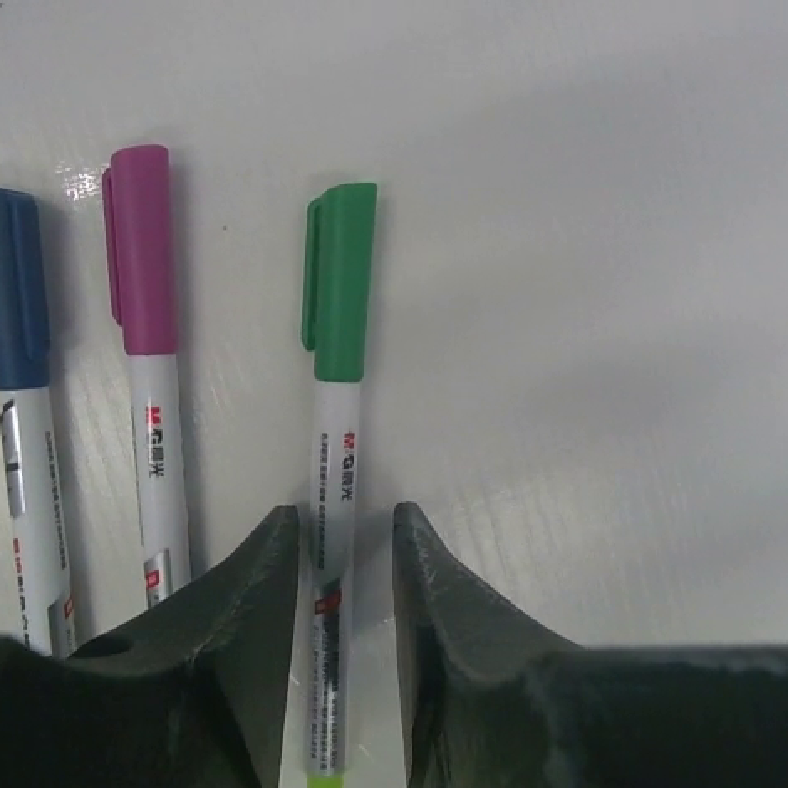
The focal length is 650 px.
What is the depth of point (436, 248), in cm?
14.7
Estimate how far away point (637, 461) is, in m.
0.160
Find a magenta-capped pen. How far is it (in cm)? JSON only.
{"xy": [136, 175], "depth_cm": 12.9}
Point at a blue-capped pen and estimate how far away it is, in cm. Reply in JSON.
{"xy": [2, 217], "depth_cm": 12.7}
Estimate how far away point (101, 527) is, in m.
0.147
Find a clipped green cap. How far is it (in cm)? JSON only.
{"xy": [337, 217], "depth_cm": 13.3}
